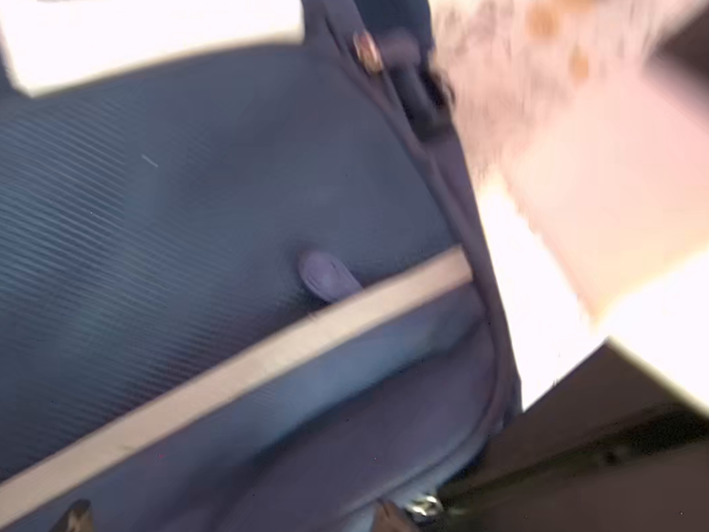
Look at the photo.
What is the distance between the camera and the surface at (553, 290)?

33.3 cm.

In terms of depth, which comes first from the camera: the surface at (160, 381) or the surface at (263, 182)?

The surface at (160, 381).

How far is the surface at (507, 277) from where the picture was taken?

31.8 cm.

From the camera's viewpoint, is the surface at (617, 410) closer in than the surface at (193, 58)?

Yes.

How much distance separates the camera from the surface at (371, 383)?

14.1 cm.

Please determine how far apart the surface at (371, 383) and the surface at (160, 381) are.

6.3 cm.

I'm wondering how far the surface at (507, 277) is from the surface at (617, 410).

20.3 cm.

